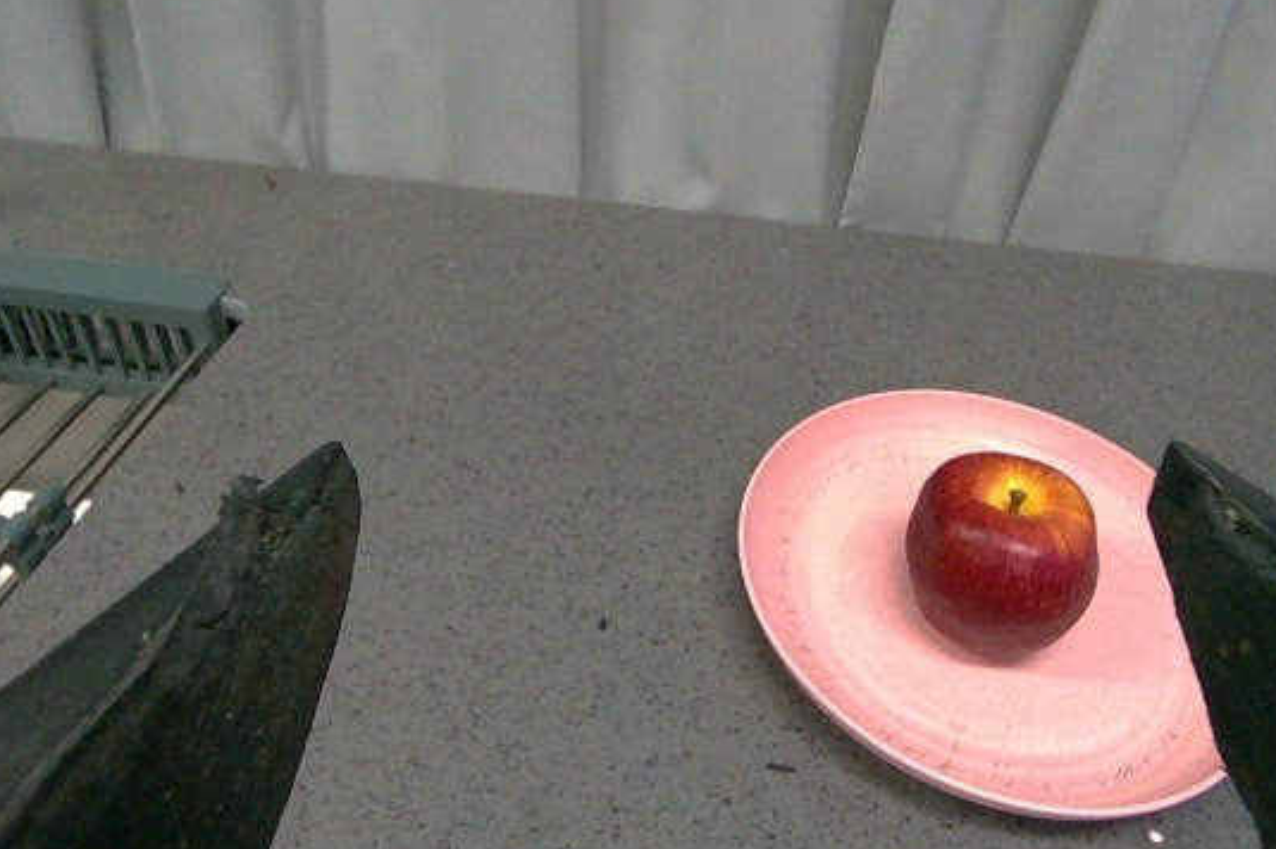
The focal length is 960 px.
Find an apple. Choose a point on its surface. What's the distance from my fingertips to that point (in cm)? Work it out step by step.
Where the fingertips would meet: pixel (753, 472), depth ≈ 10.2 cm
Apple: pixel (1000, 525), depth ≈ 37.3 cm
Ahead = object depth − fingertip depth = 37.3 − 10.2 = 27.1 cm
Right of the fingertips ≈ 12.5 cm
Down from the fingertips ≈ 7.0 cm
Total distance = √(ahead² + right² + down²) = √(27.1² + 12.5² + 7.0²) = 30.7 cm
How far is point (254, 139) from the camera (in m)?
0.757
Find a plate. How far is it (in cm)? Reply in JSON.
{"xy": [1091, 728], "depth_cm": 37.9}
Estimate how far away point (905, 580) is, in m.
0.435
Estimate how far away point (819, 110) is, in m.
0.672
